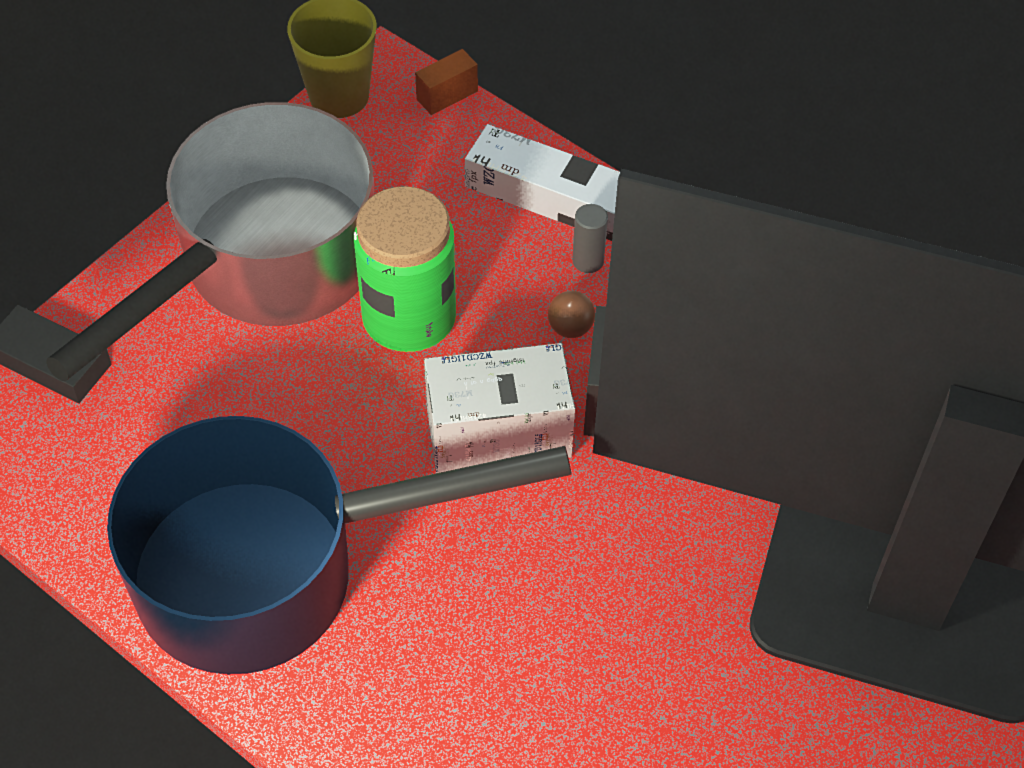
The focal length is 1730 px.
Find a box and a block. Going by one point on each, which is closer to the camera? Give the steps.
Box: at (498, 405), depth ≈ 133.2 cm
Block: at (446, 81), depth ≈ 157.5 cm
Comparison: 133.2 < 157.5
Closer: box
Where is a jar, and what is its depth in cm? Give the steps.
Pixel: (406, 268)
Opposite edges: (357, 271), (454, 267)
Apparent size = sqrt((454 - 357)^2 + (271 - 267)^2) = 97 px
Real size ≈ 7.7 cm
Depth = focal length * real size / apparent size = 1730 * 7.7 / 97 = 137.3 cm
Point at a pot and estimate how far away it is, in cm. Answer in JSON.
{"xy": [254, 209], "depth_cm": 152.7}
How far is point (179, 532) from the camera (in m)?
1.34
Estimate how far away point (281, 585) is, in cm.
131.9
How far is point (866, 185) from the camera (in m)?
2.58
